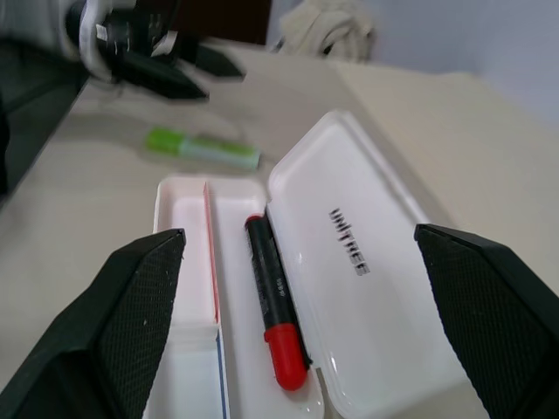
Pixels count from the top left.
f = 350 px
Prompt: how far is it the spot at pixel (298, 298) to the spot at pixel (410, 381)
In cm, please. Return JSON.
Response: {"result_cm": 8.5}

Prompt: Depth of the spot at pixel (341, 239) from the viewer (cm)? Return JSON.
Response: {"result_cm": 21.3}

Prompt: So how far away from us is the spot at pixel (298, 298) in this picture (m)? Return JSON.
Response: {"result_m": 0.222}

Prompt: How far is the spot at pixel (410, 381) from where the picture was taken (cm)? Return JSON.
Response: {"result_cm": 15.4}

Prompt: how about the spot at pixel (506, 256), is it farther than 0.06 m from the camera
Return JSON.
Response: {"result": true}

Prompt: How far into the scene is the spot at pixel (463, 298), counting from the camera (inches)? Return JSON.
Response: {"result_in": 3.1}

